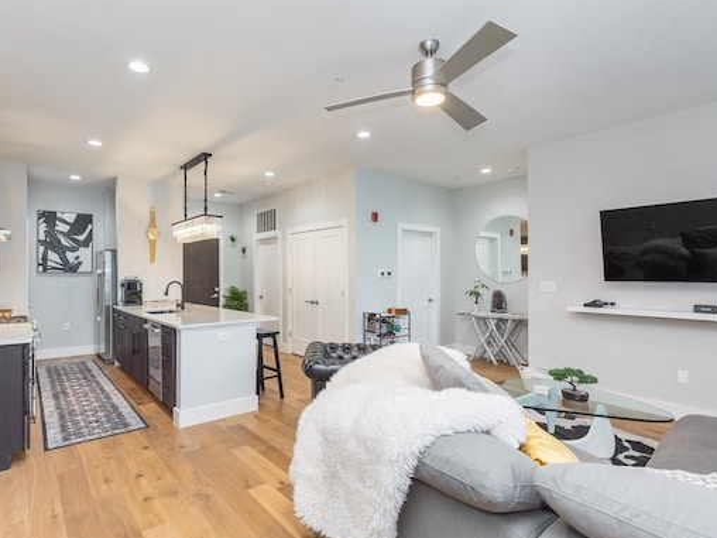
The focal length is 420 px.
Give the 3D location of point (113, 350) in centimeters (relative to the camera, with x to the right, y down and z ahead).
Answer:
(-340, 113, 555)

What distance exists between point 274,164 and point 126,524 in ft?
13.3

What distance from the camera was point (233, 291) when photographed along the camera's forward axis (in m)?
7.22

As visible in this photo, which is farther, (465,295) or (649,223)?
(465,295)

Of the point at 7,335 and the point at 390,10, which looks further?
the point at 7,335

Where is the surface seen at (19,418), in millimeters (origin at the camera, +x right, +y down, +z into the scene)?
(-2259, 994, 2622)

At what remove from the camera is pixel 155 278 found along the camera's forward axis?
5.93 m

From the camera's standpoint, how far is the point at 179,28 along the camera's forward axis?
2.29 meters

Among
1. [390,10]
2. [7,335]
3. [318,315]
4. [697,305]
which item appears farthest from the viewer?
[318,315]

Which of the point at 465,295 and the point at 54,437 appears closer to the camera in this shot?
the point at 54,437

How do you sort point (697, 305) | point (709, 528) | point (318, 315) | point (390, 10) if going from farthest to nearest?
point (318, 315) > point (697, 305) > point (390, 10) > point (709, 528)

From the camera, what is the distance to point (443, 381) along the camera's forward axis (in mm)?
1870

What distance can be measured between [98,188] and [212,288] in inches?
99.5

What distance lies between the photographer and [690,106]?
374 centimetres

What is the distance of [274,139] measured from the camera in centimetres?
420

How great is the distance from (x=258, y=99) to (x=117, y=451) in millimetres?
2869

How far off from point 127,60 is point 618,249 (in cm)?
439

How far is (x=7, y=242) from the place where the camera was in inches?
192

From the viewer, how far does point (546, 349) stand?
471 centimetres

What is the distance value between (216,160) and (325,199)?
1644 mm

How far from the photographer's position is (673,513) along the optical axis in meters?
0.93

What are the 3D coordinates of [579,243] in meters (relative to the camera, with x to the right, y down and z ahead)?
(2.25, -0.26, 4.46)

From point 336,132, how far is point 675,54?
255 centimetres
